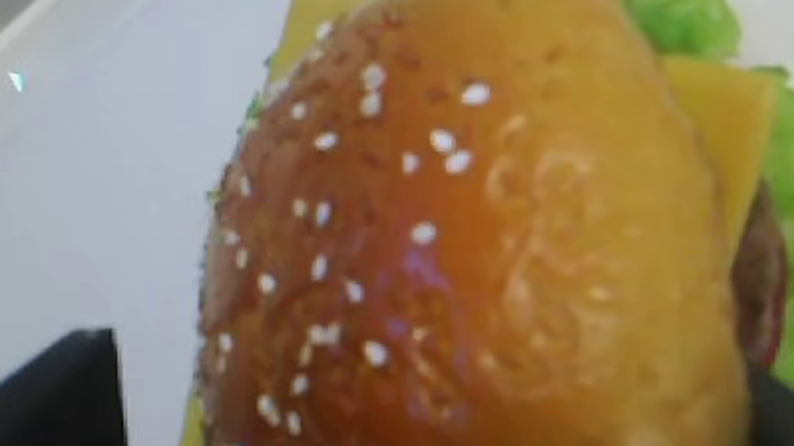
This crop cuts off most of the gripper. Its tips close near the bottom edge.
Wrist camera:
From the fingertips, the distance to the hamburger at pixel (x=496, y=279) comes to 46 millimetres.
